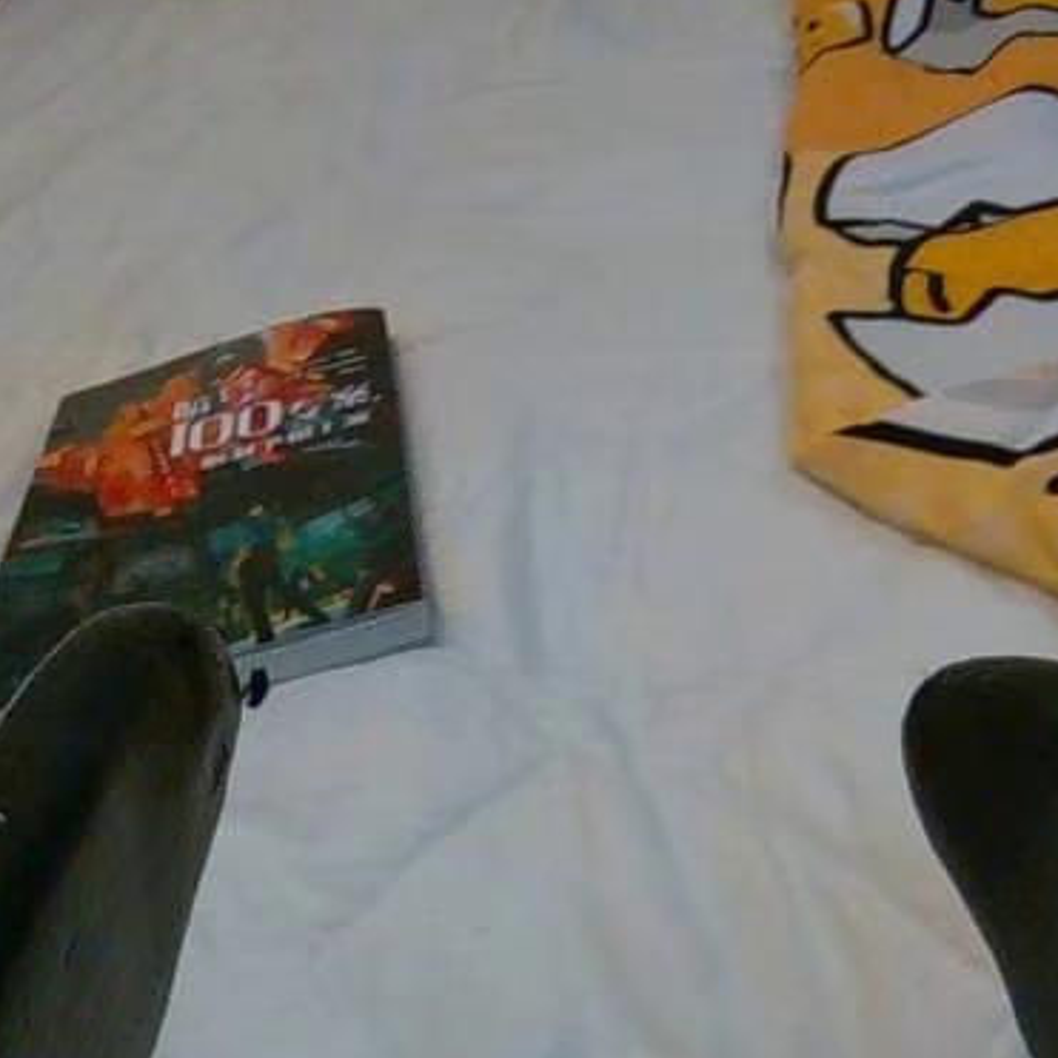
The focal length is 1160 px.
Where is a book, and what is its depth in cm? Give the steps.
Position in the image: (226, 480)
Opposite edges: (4, 559), (409, 475)
Span in pixels = √((409 − 4)² + (559 − 475)²) = 414 px
Actual span ≈ 13.8 cm
Depth = focal length × actual span ÷ span in pixels = 1160 × 13.8 ÷ 414 = 38.7 cm
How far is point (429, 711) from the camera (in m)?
0.306
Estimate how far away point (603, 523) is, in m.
0.347
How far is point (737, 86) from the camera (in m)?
0.582
